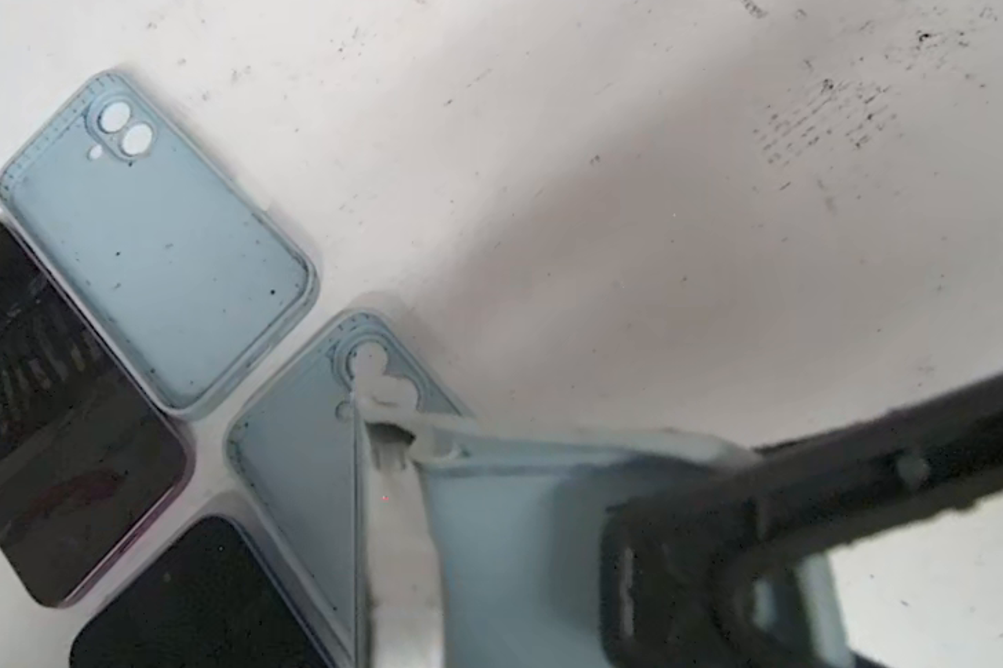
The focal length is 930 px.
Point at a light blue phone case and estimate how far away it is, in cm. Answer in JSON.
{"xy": [193, 284], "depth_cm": 36.3}
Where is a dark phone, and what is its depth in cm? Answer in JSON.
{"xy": [64, 456], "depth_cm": 34.1}
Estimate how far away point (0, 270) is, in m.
0.379
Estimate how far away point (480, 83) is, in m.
0.370
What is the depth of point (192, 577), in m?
0.308
